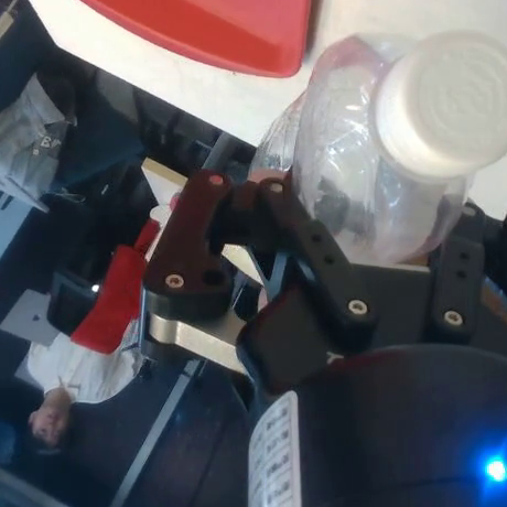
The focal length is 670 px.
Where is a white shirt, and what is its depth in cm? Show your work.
Location: (93, 376)
Endpoints: (29, 358), (128, 382)
Apparent span = √((128 - 29)² + (382 - 358)²) = 102 px
Physical span ≈ 48.5 cm
Depth = focal length × physical span / apparent span = 670 × 48.5 / 102 = 318.6 cm
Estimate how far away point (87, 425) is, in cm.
479.6
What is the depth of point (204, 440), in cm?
489.5
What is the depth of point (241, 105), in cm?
63.6
